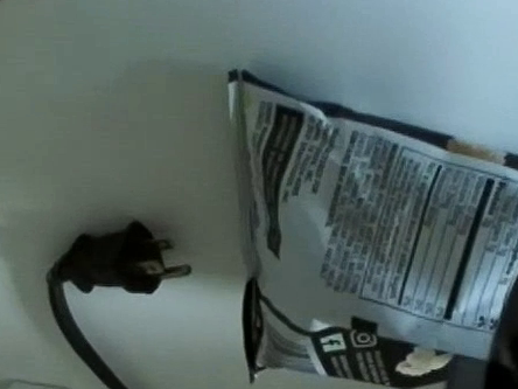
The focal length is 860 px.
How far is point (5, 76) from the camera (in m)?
0.331
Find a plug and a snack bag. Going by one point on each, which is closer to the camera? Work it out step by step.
Plug: pixel (114, 258), depth: about 37.8 cm
Snack bag: pixel (397, 226), depth: about 29.1 cm
Depths: 29.1 < 37.8
Closer: snack bag
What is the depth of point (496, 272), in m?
0.286
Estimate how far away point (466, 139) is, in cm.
29.4
